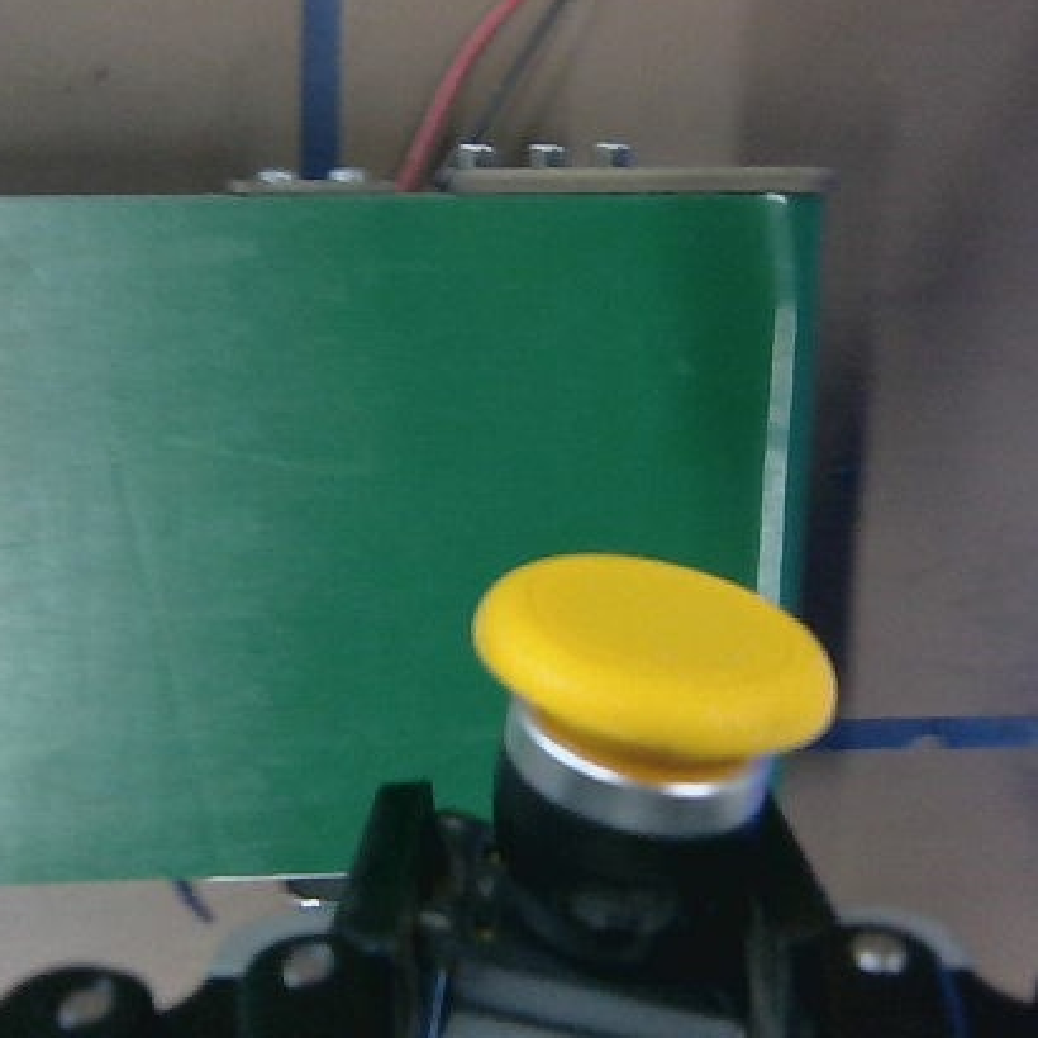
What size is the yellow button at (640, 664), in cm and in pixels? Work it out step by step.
Real span: about 4.0 cm
Endpoints: (482, 605), (821, 732)
Span in the image = sqrt((821 - 482)^2 + (732 - 605)^2) = 362 px
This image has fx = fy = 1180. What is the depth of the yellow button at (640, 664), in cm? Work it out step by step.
Depth = focal length * real span / span in the image = 1180 * 4.0 / 362 = 13.0 cm
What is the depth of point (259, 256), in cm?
24.2
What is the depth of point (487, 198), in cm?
24.1
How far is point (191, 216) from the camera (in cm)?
23.9
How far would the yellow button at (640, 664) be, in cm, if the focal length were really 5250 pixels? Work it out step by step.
Depth = focal length * real span / span in the image = 5250 * 4.0 / 362 = 58.0 cm
